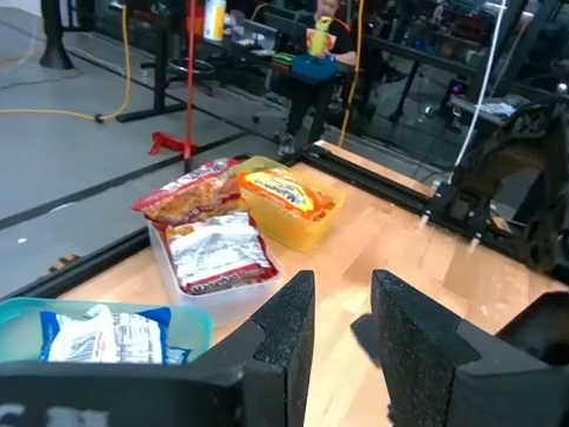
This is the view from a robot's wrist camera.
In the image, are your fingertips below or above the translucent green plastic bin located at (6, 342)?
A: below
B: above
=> B
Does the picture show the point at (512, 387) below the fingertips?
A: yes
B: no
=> A
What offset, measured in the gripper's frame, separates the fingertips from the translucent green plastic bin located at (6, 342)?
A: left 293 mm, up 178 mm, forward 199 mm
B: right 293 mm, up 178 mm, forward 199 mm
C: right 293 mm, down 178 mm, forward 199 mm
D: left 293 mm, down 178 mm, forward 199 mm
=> D
